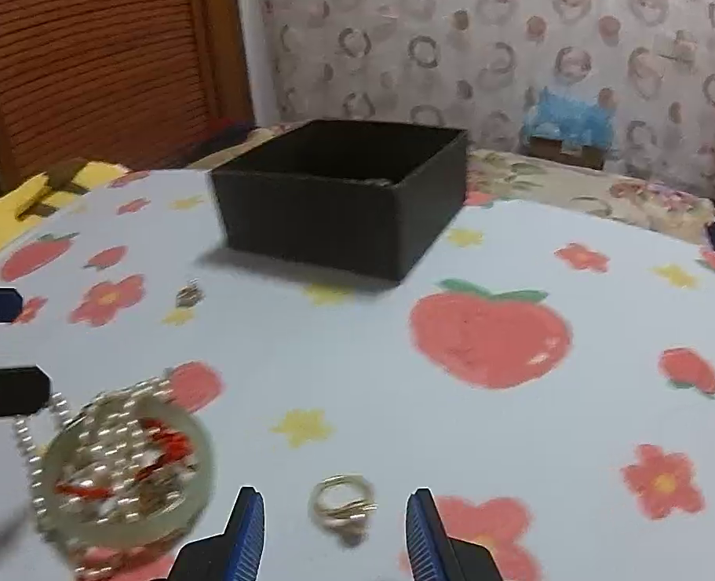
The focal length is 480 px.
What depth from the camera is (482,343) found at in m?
0.220

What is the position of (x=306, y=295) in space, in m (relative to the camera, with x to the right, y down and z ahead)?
(-0.028, 0.003, 0.262)

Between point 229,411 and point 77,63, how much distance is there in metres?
1.090

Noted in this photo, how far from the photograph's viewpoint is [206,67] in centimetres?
129.7

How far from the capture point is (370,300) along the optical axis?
254 mm

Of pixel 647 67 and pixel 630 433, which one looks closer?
pixel 630 433

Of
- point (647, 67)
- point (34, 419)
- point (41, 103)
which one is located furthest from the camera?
point (647, 67)

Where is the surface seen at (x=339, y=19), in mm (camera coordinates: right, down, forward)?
(-66, -1270, 1991)

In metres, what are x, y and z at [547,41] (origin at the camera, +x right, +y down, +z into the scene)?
(0.780, -1.072, 1.718)

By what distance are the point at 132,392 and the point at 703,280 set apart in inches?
13.23

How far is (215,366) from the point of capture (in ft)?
0.721

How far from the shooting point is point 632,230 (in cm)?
31.7

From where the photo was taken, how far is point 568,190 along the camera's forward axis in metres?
1.136

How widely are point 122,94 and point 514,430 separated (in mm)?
1218

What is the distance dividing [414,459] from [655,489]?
0.313 ft

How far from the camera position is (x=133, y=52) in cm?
104.3

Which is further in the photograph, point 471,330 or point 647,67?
point 647,67

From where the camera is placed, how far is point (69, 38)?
0.856 meters

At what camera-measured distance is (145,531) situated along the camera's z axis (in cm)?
13.4

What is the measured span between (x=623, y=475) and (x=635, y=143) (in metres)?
2.044

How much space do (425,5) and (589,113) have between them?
80.8cm

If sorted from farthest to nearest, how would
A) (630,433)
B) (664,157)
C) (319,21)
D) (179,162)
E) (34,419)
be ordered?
(319,21)
(664,157)
(179,162)
(34,419)
(630,433)

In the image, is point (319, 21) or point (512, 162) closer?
point (512, 162)
